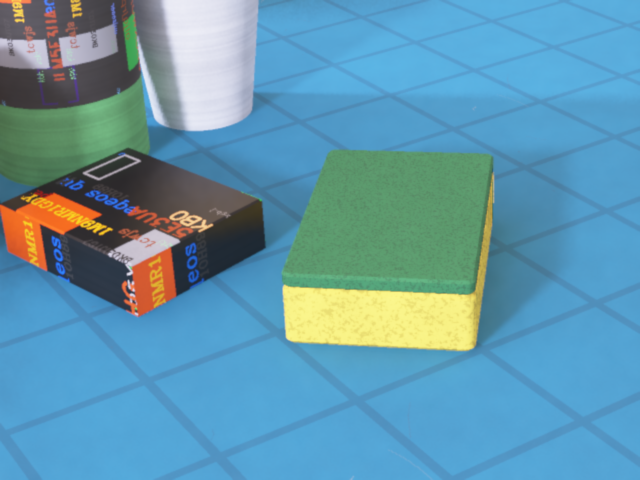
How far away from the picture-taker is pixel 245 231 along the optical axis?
0.586 meters

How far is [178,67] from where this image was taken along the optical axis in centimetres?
69.3

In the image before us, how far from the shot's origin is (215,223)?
0.571m

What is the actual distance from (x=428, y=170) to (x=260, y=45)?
25.6cm

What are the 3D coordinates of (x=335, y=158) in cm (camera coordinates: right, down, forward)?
(0.7, -3.5, 60.3)

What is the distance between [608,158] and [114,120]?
23.3 centimetres

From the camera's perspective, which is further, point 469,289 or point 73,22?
point 73,22

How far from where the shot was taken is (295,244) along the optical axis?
537mm

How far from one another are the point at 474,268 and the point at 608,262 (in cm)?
8.7

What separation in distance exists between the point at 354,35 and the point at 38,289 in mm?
313

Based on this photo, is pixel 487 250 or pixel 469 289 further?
pixel 487 250

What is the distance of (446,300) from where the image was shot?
0.511 m

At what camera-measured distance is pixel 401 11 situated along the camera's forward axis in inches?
33.71

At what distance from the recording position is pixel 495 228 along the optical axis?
60.5 centimetres

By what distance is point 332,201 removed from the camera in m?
0.567

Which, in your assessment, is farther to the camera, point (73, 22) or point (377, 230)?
point (73, 22)

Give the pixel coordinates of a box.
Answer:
(134, 229)

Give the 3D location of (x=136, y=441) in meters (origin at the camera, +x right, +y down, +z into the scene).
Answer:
(-0.063, 0.069, 0.483)
